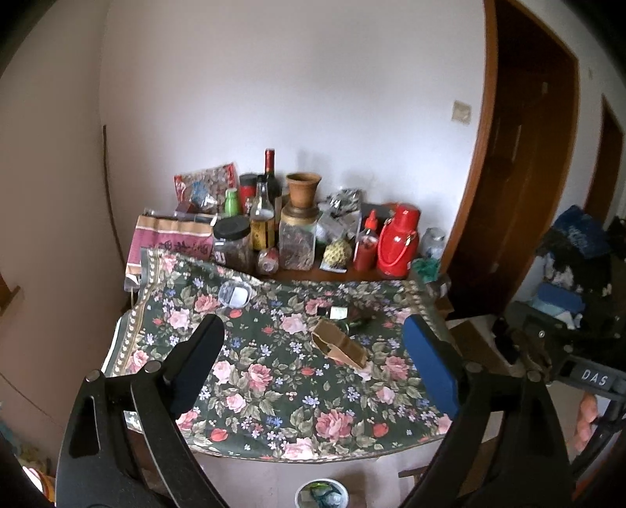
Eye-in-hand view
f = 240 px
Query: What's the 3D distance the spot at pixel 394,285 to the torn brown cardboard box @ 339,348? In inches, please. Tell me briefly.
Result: That's roughly 10.4 inches.
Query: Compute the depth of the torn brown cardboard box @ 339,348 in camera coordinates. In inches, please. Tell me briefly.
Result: 15.7 inches or so.
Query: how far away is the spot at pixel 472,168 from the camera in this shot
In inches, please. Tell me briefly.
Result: It's about 31.0 inches away.
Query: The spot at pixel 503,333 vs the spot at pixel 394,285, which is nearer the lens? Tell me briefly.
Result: It looks like the spot at pixel 394,285 is nearer.
